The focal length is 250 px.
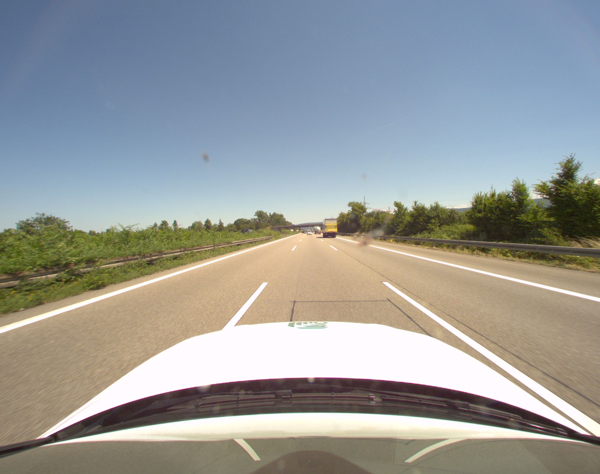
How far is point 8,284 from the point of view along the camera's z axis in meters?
5.31

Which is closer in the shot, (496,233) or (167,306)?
(167,306)

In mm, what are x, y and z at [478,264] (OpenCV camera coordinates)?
(7527, 1122, 10217)

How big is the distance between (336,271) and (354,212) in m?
56.9

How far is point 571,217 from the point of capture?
40.4 ft

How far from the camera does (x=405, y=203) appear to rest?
34781 mm

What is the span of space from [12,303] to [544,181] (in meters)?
21.9

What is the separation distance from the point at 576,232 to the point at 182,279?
18.1 meters

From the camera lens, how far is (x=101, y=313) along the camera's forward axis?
188 inches

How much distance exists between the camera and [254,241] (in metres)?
28.8

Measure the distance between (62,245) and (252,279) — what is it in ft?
19.0

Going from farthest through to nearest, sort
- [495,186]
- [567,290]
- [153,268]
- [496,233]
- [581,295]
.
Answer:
[495,186] → [496,233] → [153,268] → [567,290] → [581,295]

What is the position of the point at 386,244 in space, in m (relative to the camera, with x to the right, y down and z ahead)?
(8.80, 0.74, 24.71)

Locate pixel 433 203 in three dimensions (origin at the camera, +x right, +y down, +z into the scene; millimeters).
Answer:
(15425, -3807, 27953)

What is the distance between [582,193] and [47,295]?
20.7 meters

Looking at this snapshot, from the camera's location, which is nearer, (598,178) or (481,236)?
(598,178)

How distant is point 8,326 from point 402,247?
20398 mm

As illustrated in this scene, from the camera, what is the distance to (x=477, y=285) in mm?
6414

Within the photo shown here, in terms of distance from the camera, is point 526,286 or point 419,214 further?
point 419,214

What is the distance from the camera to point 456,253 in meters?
14.9

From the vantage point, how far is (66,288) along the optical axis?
6132 mm

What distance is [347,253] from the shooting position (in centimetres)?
1594

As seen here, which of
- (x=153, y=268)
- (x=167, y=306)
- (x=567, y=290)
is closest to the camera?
(x=167, y=306)
